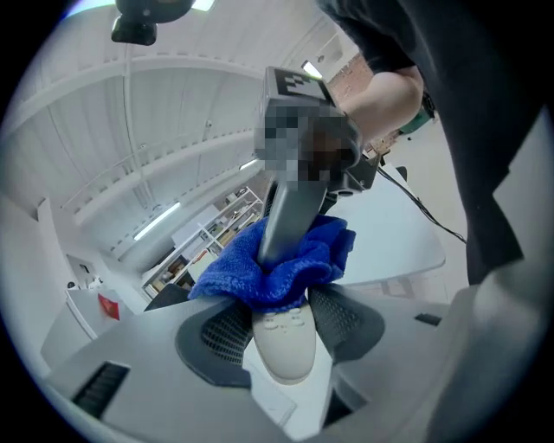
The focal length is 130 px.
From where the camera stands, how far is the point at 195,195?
323.6 cm

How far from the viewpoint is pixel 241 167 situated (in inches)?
164.00

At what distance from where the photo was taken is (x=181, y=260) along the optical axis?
10.503 ft

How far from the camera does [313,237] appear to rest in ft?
0.313

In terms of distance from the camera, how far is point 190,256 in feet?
10.394

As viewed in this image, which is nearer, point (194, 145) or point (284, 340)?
point (284, 340)

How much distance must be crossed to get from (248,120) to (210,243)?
10.383ft

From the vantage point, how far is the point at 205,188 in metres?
3.491

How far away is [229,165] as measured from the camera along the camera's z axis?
396.5cm

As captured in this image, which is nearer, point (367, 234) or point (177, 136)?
point (367, 234)

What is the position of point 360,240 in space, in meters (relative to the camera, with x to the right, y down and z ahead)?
(0.324, 0.086, 0.463)

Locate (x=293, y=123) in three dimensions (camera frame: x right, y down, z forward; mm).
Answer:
(9, -57, 67)

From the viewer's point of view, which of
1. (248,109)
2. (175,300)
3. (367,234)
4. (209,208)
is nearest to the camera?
(367,234)

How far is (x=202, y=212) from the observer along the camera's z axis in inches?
150.53

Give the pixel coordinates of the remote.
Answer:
(284, 350)

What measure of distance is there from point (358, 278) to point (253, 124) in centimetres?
399.6

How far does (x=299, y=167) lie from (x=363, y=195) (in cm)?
81.7

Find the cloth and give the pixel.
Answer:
[282, 264]

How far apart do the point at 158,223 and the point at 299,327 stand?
394.9 cm
